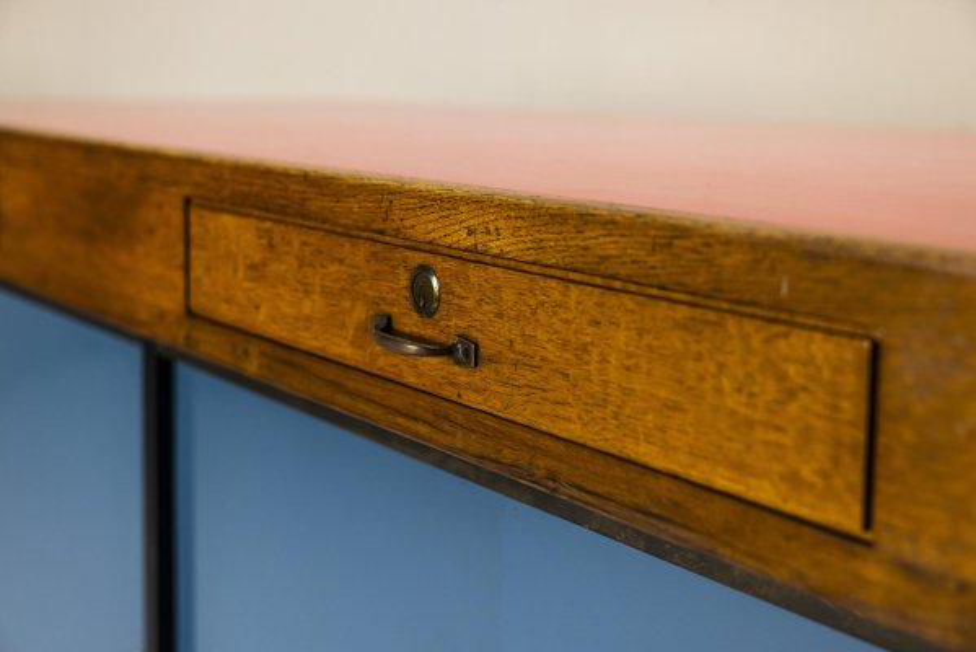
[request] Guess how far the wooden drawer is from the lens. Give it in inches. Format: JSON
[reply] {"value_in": 43.8}
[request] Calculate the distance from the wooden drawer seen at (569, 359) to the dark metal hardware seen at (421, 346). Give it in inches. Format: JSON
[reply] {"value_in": 5.0}
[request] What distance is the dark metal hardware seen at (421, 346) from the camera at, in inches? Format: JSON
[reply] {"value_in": 47.1}
